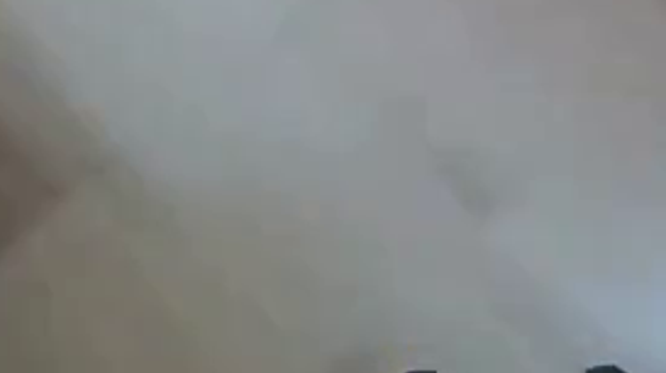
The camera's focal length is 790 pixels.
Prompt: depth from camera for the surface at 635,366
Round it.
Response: The surface at 635,366 appears at a camera distance of 4 in.

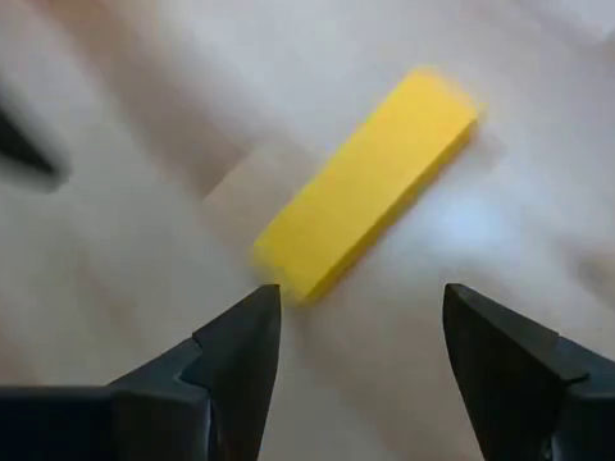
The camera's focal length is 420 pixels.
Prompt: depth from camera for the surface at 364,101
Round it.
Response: The surface at 364,101 appears at a camera distance of 6 in.

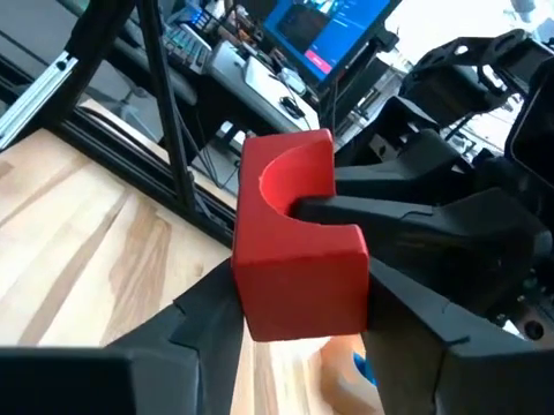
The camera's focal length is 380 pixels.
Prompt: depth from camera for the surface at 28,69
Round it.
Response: The surface at 28,69 appears at a camera distance of 20 in.

